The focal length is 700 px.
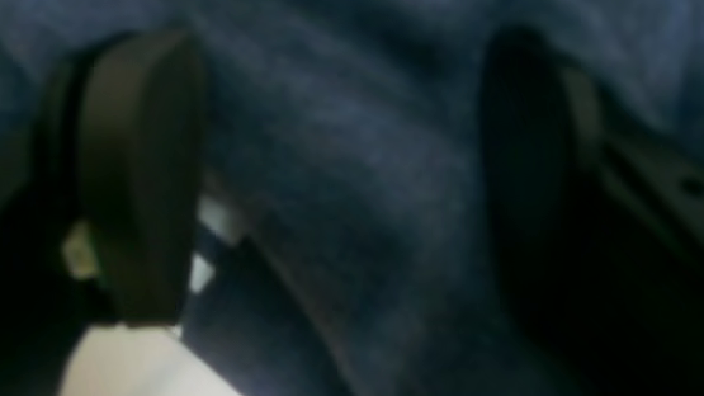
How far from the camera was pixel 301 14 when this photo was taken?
0.11m

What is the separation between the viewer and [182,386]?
16.9 cm

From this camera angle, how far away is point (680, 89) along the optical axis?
0.329ft

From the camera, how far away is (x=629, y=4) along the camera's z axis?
9.7 centimetres

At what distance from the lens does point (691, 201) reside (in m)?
0.07

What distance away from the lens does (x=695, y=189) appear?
7.6cm
